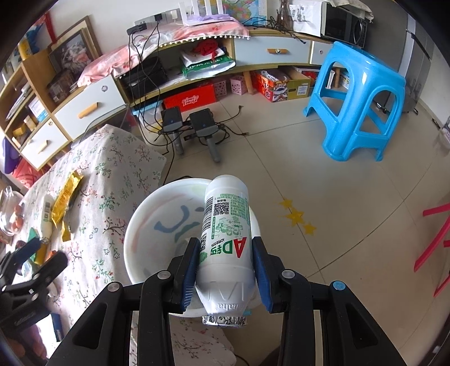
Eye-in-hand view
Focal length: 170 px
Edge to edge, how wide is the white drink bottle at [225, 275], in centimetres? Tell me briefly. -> The real-world width of the white drink bottle at [225, 275] is close to 3.2 cm.
